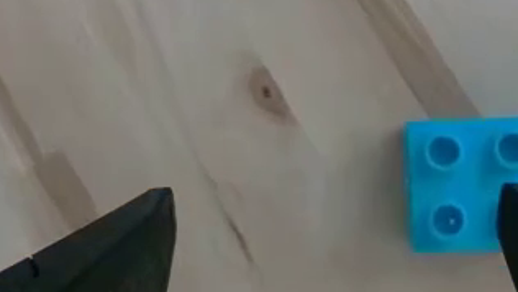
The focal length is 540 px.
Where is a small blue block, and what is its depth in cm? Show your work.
Location: (471, 155)
Opposite edges: (473, 120), (477, 251)
Apparent size = √((477 − 473)² + (251 − 120)²) = 131 px
Actual size ≈ 3.1 cm
Distance = focal length × actual size / apparent size = 540 × 3.1 / 131 = 12.8 cm
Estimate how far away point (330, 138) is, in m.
0.152
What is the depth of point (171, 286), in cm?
15.3
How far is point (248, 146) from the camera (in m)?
0.154
